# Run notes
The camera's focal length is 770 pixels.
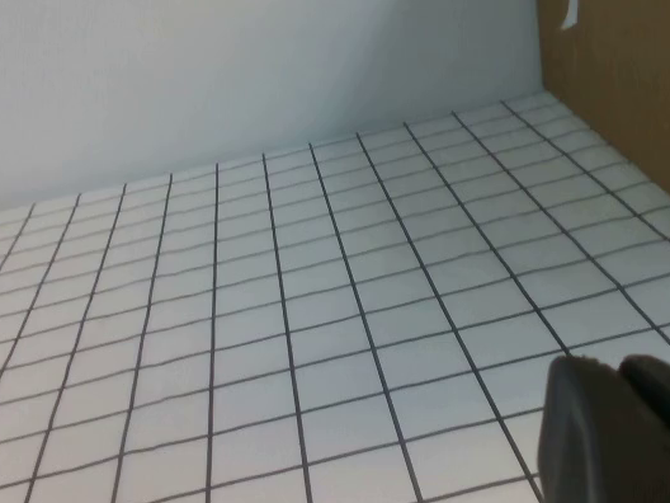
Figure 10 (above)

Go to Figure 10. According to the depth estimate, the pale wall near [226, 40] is 68.3 cm from the camera.
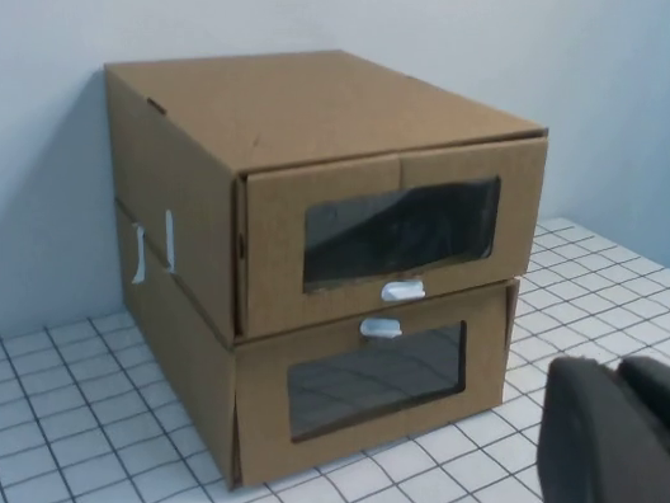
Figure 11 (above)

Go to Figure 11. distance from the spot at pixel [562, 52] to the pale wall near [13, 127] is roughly 71.3 cm
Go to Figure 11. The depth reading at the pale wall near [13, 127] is 73.6 cm.
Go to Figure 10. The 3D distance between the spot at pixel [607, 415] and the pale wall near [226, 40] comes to 63.5 cm.
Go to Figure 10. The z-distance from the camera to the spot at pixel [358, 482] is 34.5 cm.
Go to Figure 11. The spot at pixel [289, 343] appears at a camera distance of 58.7 cm.
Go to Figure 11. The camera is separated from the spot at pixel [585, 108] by 112.3 cm.
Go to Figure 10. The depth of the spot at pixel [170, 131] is 72.1 cm.
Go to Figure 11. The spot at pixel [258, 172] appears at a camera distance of 51.6 cm.
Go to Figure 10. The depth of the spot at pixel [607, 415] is 9.8 cm.
